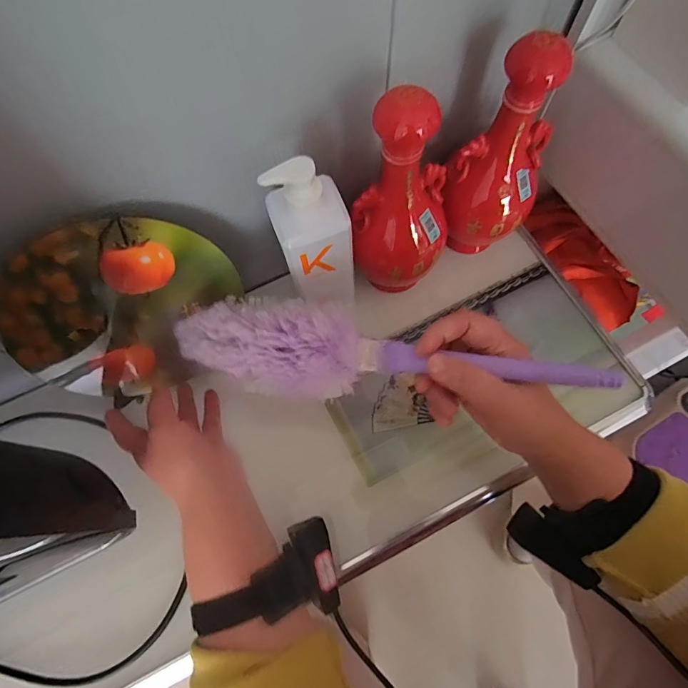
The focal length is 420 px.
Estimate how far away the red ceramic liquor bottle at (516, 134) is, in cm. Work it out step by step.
Edge pixels: (533, 31), (472, 254)
Real span ~ 21.9 cm
Span in pixels = sqrt((533 - 472)**2 + (254 - 31)**2) = 231 px
Distance from the camera = focal length * real span / span in pixels = 420 * 21.9 / 231 = 39.8 cm
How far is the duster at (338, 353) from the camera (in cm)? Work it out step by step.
Edge pixels: (172, 333), (616, 388)
Real span ~ 35.0 cm
Span in pixels = sqrt((616 - 172)**2 + (388 - 333)**2) = 447 px
Distance from the camera = focal length * real span / span in pixels = 420 * 35.0 / 447 = 32.9 cm
